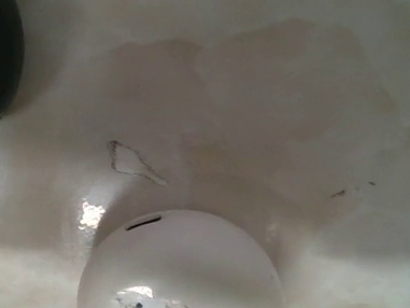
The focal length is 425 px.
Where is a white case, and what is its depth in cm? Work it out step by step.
Pixel: (180, 304)
Endpoints: (76, 304), (282, 304)
Size in the image = 282 − 76 = 206 px
True size ≈ 4.9 cm
Depth = focal length × true size / size in the image = 425 × 4.9 / 206 = 10.1 cm
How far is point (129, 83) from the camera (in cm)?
9.5
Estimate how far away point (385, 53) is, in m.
0.091
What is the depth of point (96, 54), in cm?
9.3
